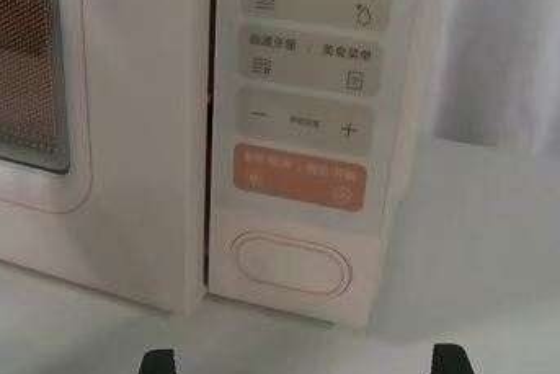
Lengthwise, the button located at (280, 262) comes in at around 57 millimetres.
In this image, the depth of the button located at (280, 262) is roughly 302 millimetres.
